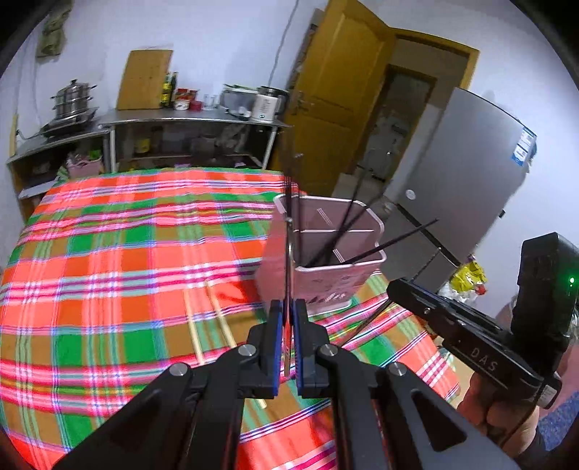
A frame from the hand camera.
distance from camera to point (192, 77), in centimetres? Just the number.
108.2

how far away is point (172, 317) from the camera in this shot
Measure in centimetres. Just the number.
24.6

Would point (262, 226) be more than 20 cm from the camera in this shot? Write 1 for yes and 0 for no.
1

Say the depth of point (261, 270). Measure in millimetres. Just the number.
319

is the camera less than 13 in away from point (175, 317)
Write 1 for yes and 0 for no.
1

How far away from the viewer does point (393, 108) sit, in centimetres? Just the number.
272.0

